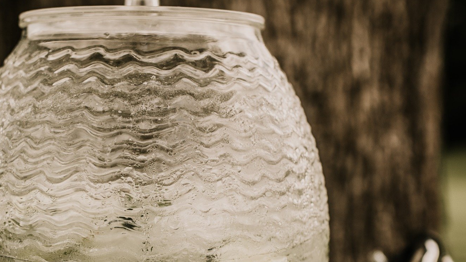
In this image, is the surface at [273, 206] over 0.3 m away from the camera? True or false?
True
What's the depth to the clear glass lid?
About 0.667 m
If I'm looking through this camera, how far away is the glass beverage dispenser?
About 0.638 m
Guess how far the surface at [1, 251] is from the lens.
About 0.667 m
Estimate, in the real 3D scene, the distance from the surface at [274, 128] to the clear glass lid at [135, 18].
About 0.104 m
Quick check: how far is the glass beverage dispenser at [140, 234] from the surface at [273, 206]?
About 0.085 m
